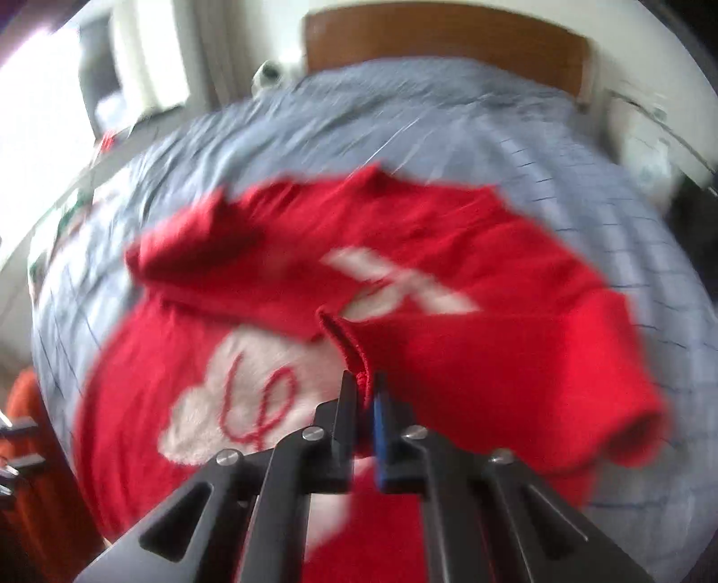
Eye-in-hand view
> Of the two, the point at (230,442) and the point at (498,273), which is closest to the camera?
the point at (230,442)
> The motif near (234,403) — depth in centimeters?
about 15.0 centimetres
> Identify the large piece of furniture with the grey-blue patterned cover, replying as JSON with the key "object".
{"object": "bed"}
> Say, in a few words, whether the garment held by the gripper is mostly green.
No, it is mostly red.
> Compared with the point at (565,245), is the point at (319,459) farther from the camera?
no
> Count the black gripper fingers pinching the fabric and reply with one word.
Two
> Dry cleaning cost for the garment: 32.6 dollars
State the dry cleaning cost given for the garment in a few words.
32.6 dollars
